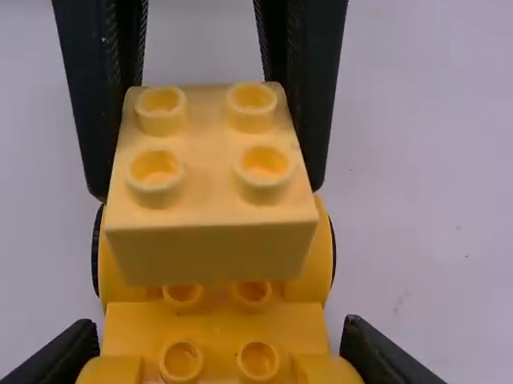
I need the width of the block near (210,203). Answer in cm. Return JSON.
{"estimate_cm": 3.2}
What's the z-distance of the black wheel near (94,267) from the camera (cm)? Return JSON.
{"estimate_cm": 9.5}
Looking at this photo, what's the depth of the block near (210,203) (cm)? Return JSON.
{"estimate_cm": 6.0}
